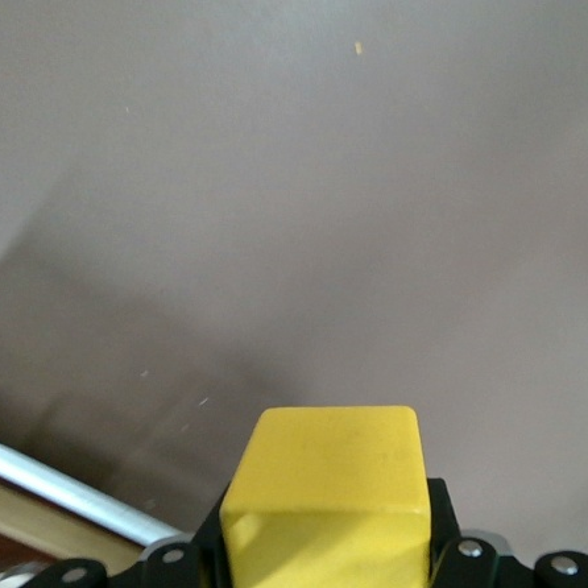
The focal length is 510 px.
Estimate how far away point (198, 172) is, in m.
0.383
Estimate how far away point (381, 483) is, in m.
0.122
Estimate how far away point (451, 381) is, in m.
0.481
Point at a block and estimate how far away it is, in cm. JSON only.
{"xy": [327, 506], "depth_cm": 11.8}
